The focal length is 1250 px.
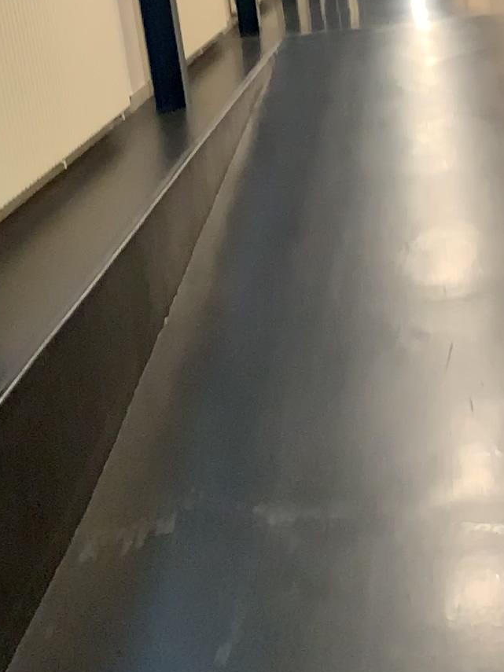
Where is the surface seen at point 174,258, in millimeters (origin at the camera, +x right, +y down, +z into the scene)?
(-270, -273, 4418)

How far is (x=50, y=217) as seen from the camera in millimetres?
4221

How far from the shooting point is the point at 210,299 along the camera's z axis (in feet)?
14.4

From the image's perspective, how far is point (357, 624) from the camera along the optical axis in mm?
2608

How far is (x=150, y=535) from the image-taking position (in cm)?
309

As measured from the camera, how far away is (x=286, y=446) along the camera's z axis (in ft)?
11.1

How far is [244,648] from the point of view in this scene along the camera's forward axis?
2595 mm

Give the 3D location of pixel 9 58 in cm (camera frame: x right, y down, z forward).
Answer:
(-82, -93, 421)

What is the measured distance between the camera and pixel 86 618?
2791mm

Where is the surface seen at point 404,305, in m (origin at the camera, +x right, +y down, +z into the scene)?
(0.50, -0.10, 4.10)

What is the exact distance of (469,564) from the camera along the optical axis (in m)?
2.74

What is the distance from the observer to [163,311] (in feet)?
13.6
